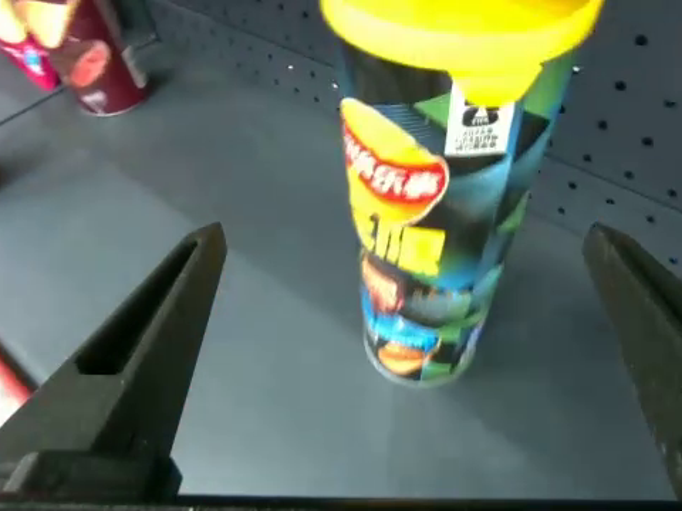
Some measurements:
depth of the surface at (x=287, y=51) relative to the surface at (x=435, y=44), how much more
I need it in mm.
308 mm.
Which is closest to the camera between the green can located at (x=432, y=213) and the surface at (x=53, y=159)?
The green can located at (x=432, y=213).
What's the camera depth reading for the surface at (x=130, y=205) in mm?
367 mm.
